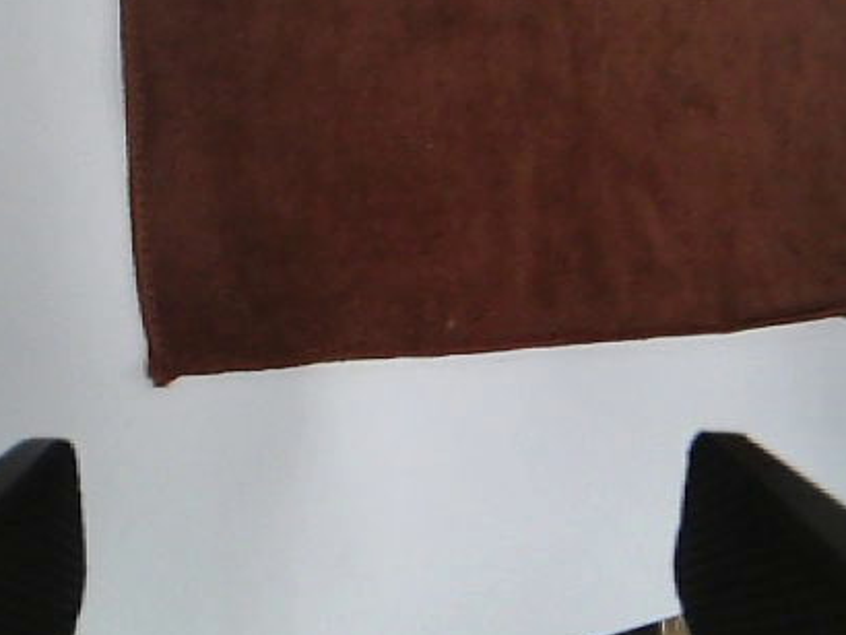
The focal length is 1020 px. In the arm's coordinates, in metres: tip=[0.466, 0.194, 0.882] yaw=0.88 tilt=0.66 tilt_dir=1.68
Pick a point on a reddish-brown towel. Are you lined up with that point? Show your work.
Reddish-brown towel: at (500, 69)
Going straight down, the gripper lands at: (74, 411)
Offset right in the image ≈ 0.134 m
Offset up in the image ≈ 0.108 m
Image right, in the arm's axes = (cos(yaw), sin(yaw)) = (cos(0.88), sin(0.88)) = (0.637, 0.771)
Image up, in the arm's axes = (-sin(yaw), cos(yaw)) = (-0.771, 0.637)
Move = offset right · image right + offset up · image up = 0.134 · (0.637, 0.771) + 0.108 · (-0.771, 0.637) = (0.002, 0.172) m
Goal = tip + move = (0.466, 0.194) + (0.002, 0.172) = (0.468, 0.366) m
Length of the move = √(0.002² + 0.172²) = 0.172 m
Lined up (within 0.02 m)? 0.172 ≥ 0.02, so no
